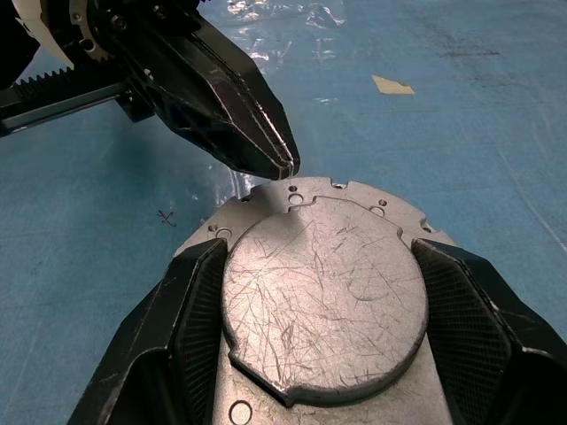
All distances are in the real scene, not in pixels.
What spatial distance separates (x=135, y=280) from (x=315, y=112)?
155 mm

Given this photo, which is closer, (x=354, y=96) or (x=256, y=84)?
(x=256, y=84)

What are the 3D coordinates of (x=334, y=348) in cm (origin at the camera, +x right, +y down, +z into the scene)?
(1.2, 2.9, 7.8)

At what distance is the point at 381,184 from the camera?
7.32 inches

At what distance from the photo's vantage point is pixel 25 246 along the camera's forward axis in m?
0.158

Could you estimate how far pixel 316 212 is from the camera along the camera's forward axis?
10.4 centimetres

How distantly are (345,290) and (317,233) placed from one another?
19mm

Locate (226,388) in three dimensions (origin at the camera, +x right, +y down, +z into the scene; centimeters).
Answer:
(-1.1, 3.7, 7.6)

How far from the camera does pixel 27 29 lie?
0.125 metres

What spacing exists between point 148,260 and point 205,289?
3.26 inches

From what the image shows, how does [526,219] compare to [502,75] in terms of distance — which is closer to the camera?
[526,219]

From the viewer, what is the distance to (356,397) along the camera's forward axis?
73 millimetres

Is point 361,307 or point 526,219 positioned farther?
point 526,219

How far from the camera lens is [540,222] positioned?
0.559 feet

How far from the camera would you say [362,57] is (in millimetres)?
289

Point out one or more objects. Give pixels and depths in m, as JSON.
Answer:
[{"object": "lid", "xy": [323, 296], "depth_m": 0.086}, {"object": "housing", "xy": [267, 197], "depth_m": 0.118}]

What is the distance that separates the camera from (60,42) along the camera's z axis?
0.123m
